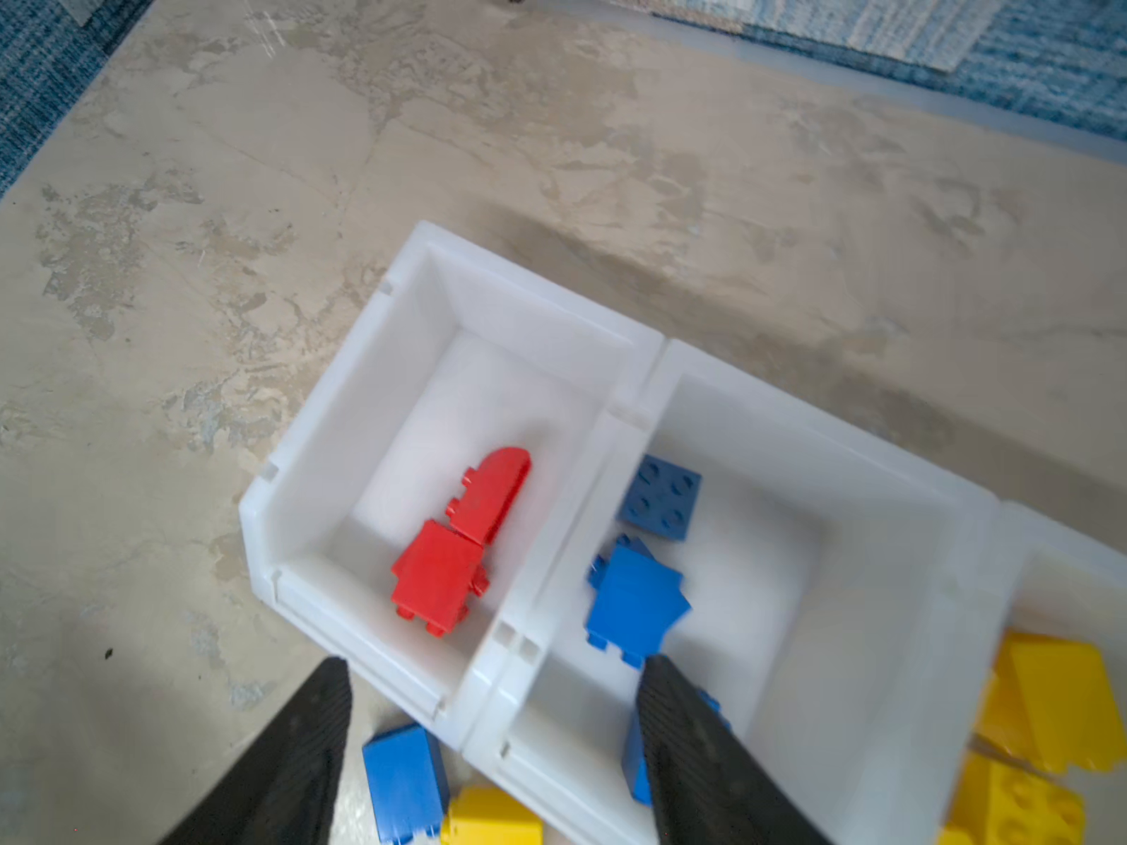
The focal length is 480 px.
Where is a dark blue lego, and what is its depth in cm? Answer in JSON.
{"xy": [406, 778], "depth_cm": 21.8}
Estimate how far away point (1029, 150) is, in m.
0.278
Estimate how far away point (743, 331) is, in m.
0.270
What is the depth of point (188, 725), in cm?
25.1
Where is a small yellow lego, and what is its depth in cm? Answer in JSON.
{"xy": [486, 819], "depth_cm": 19.7}
